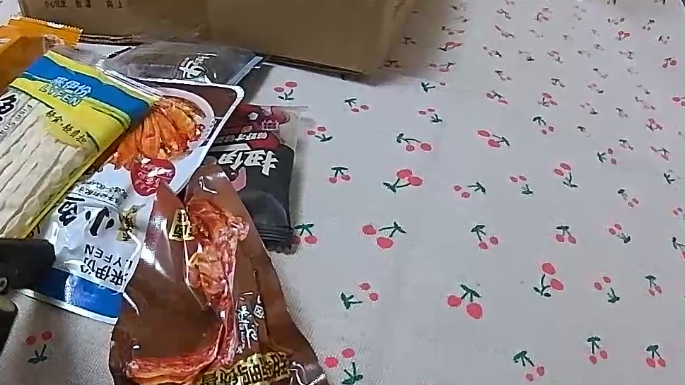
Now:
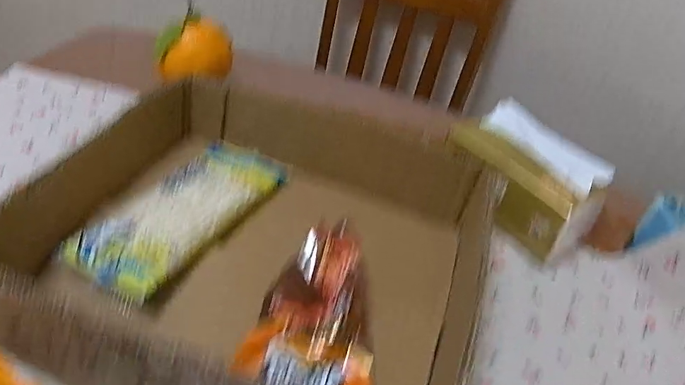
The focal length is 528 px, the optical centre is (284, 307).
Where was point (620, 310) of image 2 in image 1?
[593, 24]
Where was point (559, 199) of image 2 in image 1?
out of view
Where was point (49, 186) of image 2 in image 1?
out of view
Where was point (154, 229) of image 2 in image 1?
out of view
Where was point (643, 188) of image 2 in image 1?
hidden
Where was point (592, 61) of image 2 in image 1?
out of view
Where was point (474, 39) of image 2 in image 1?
out of view
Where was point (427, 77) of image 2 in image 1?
out of view
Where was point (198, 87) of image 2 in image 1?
out of view
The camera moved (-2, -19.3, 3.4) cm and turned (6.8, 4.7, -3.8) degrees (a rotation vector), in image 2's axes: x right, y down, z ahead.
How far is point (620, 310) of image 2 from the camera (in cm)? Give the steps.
Same point in image 1: (593, 24)
Lens distortion: too large to triangulate
Depth ≈ 37.8 cm
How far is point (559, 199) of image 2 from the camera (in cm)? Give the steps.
Same point in image 1: out of view, so can't triangulate
Depth ≈ 36.4 cm
